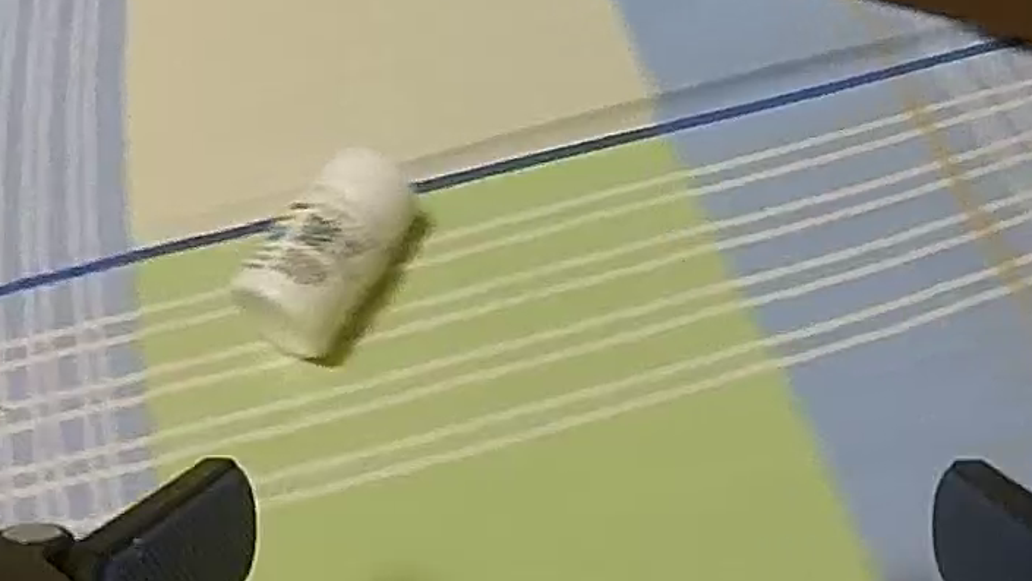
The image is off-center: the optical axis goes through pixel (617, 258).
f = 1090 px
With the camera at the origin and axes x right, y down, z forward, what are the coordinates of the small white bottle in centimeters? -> (-6.1, 1.0, 24.1)
